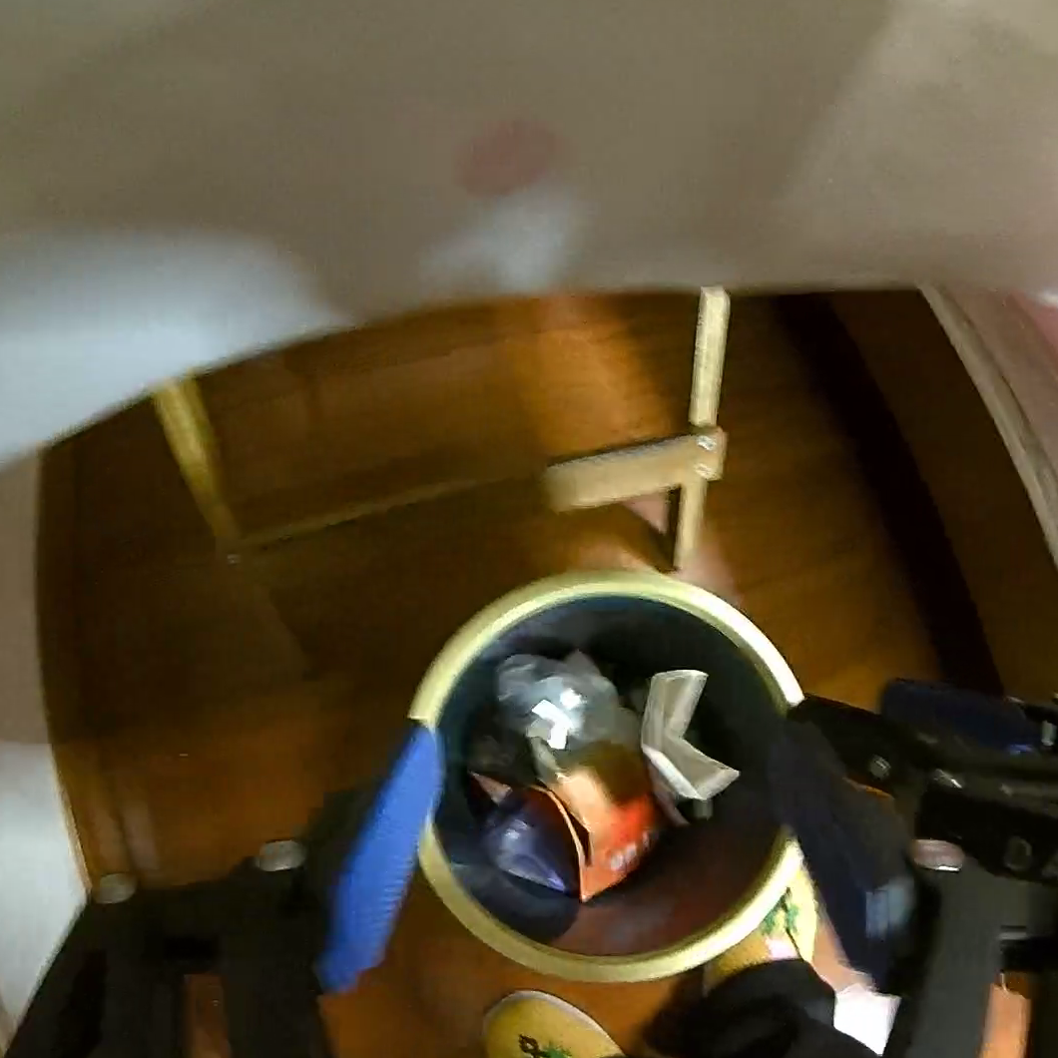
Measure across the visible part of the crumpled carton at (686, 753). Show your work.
True size ≈ 9.9 cm
Edges: (659, 672), (704, 803)
Apparent size = √((704 - 659)² + (803 - 672)²) = 139 px
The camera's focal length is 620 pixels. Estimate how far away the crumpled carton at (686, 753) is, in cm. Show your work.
Depth = focal length × true size / apparent size = 620 × 9.9 / 139 = 44.2 cm
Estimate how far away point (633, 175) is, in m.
0.062
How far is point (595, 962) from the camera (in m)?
0.292
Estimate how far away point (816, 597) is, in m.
0.649
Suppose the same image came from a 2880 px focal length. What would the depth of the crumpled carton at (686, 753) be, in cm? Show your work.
Depth = focal length × true size / apparent size = 2880 × 9.9 / 139 = 205.1 cm
